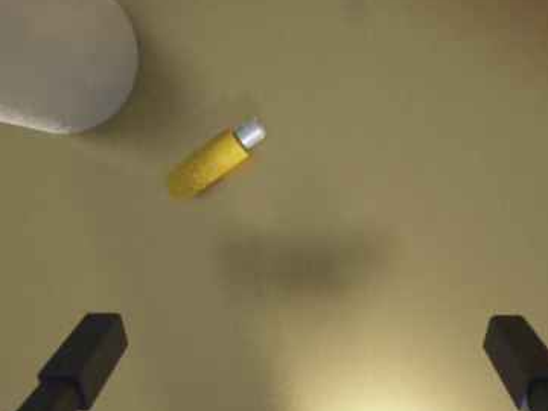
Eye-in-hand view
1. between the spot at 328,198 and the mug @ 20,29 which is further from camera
spot at 328,198
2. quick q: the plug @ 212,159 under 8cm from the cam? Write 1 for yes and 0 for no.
0
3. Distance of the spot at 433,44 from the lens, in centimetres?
19.0
